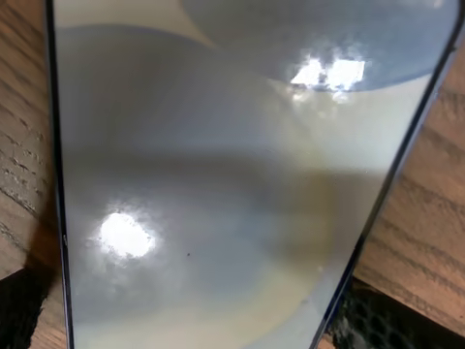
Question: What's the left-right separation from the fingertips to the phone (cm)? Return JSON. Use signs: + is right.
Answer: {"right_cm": 1.3}

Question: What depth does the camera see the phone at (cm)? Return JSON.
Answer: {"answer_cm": 7.1}

